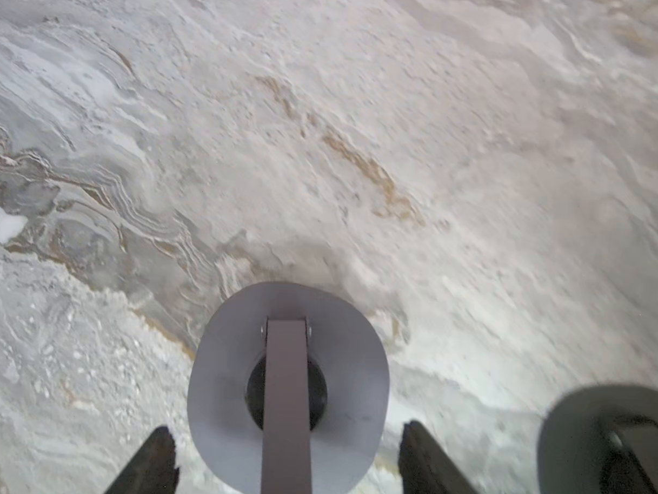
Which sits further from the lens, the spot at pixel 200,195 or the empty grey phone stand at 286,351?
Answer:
spot at pixel 200,195
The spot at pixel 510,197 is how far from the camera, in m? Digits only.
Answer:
0.209
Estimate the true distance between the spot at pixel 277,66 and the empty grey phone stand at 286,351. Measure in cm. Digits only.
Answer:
16.0
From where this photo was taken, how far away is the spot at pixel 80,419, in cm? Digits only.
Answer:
17.1
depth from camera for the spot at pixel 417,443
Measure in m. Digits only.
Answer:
0.087
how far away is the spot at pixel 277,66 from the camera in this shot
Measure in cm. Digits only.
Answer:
21.5
